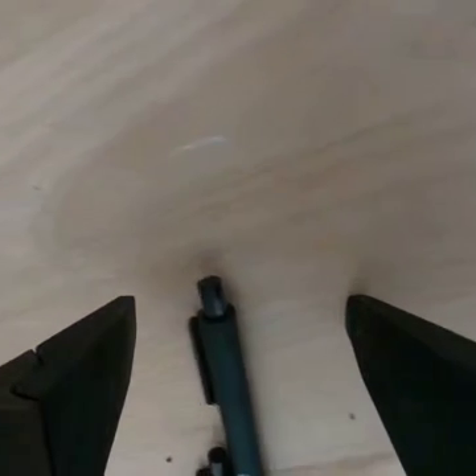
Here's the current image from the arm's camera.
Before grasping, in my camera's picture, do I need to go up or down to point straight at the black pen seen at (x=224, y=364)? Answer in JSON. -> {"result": "down"}
